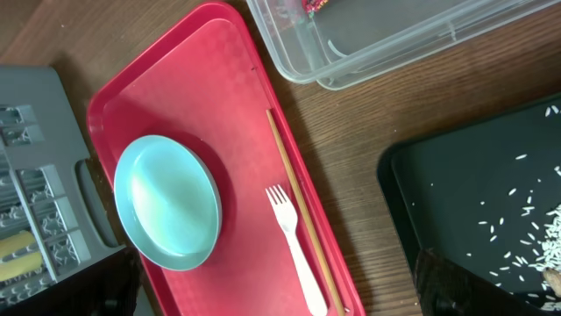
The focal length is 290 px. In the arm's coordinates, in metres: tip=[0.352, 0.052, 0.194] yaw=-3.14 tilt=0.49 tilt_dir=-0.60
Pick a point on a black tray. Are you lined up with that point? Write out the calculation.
Black tray: at (449, 170)
Spot straight below the gripper: (362, 163)
Gap right in the picture: about 0.074 m
Gap up in the picture: about 0.000 m
Picture right, in the arm's axes = (cos(yaw), sin(yaw)) = (cos(-3.14), sin(-3.14)) = (-1.000, -0.002)
Picture up, in the arm's axes = (-sin(yaw), cos(yaw)) = (0.002, -1.000)
Move = gap right * picture right + gap up * picture up = 0.074 * (-1.000, -0.002) + 0.000 * (0.002, -1.000) = (-0.074, 0.000) m
Goal = tip + move = (0.352, 0.052) + (-0.074, 0.000) = (0.278, 0.052) m
Distance to move = sqrt((-0.074)^2 + 0.000^2) = 0.074 m
Lined up (within 0.02 m)? 0.074 >= 0.02, so no
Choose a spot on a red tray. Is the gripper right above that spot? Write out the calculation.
Red tray: at (189, 95)
Spot straight below the gripper: (362, 163)
Gap right in the picture: about -0.211 m
Gap up in the picture: about 0.067 m
Picture right, in the arm's axes = (cos(yaw), sin(yaw)) = (cos(-3.14), sin(-3.14)) = (-1.000, -0.002)
Picture up, in the arm's axes = (-sin(yaw), cos(yaw)) = (0.002, -1.000)
Move = gap right * picture right + gap up * picture up = -0.211 * (-1.000, -0.002) + 0.067 * (0.002, -1.000) = (0.211, -0.067) m
Goal = tip + move = (0.352, 0.052) + (0.211, -0.067) = (0.563, -0.015) m
Distance to move = sqrt(0.211^2 + (-0.067)^2) = 0.221 m
Lined up (within 0.02 m)? 0.221 >= 0.02, so no
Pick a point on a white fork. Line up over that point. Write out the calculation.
White fork: at (283, 207)
Spot straight below the gripper: (362, 163)
Gap right in the picture: about -0.081 m
Gap up in the picture: about -0.056 m
Picture right, in the arm's axes = (cos(yaw), sin(yaw)) = (cos(-3.14), sin(-3.14)) = (-1.000, -0.002)
Picture up, in the arm's axes = (-sin(yaw), cos(yaw)) = (0.002, -1.000)
Move = gap right * picture right + gap up * picture up = -0.081 * (-1.000, -0.002) + (-0.056) * (0.002, -1.000) = (0.081, 0.056) m
Goal = tip + move = (0.352, 0.052) + (0.081, 0.056) = (0.433, 0.108) m
Distance to move = sqrt(0.081^2 + 0.056^2) = 0.098 m
Already lined up (within 0.02 m)? 0.098 >= 0.02, so no
